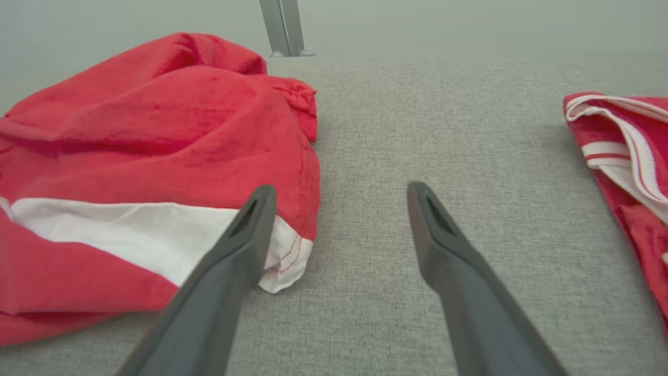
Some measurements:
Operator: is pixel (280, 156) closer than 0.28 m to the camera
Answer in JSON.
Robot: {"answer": true}
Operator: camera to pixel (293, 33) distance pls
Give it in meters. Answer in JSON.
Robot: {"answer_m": 0.665}
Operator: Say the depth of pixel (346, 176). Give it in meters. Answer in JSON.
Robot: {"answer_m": 0.216}
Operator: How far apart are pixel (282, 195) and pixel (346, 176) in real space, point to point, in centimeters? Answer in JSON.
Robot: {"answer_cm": 6.8}
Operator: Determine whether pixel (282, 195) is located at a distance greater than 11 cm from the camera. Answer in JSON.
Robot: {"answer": true}
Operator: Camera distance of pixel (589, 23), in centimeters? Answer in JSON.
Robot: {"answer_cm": 59.3}
